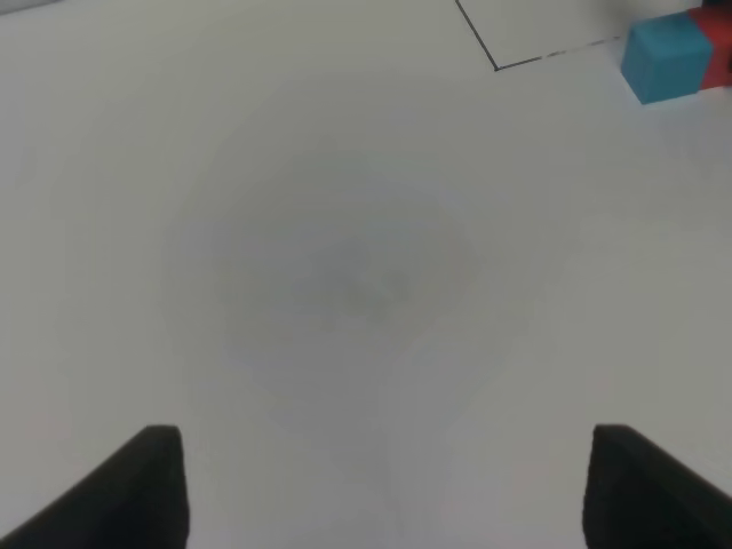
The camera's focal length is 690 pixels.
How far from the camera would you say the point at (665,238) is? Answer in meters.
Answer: 0.381 meters.
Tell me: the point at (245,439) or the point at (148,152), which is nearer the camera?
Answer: The point at (245,439).
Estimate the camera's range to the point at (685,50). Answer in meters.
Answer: 0.421 meters.
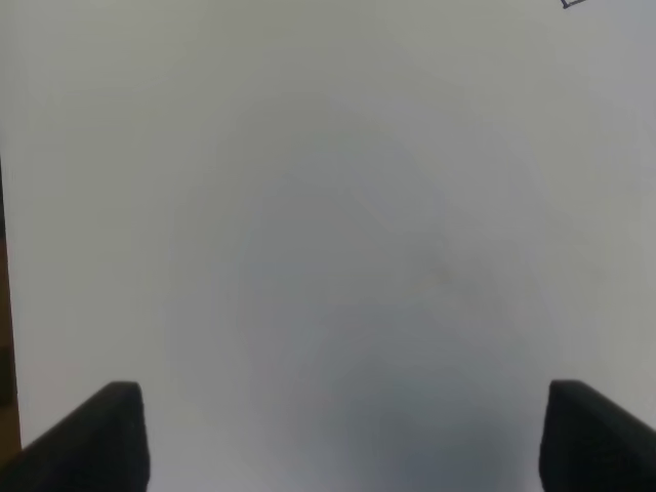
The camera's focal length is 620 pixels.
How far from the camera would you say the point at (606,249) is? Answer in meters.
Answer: 0.389 meters.
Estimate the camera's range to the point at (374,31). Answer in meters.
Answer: 0.475 meters.
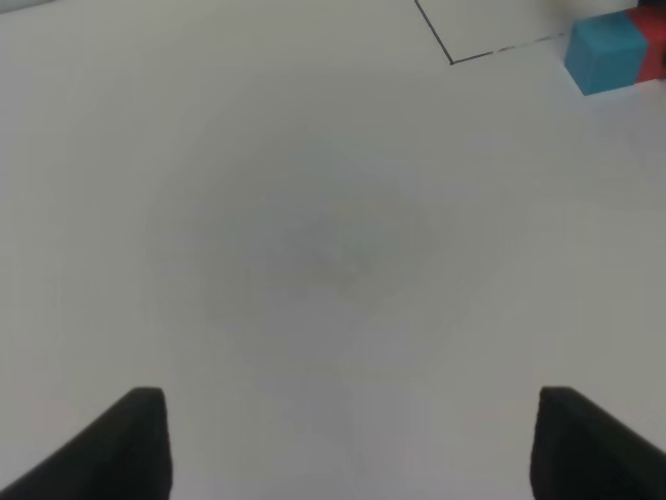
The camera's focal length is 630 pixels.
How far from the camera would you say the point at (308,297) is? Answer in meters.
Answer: 0.362 meters.
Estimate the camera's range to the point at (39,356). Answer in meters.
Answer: 0.352 meters.
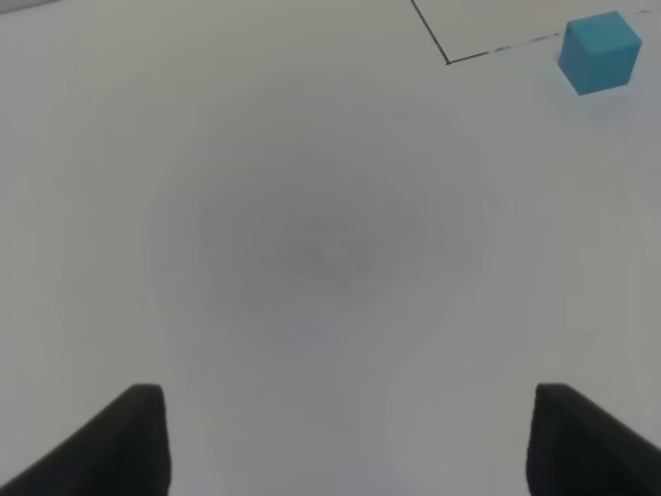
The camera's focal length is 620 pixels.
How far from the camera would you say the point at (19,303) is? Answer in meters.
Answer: 0.374 meters.
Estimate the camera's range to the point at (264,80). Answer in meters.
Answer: 0.481 meters.
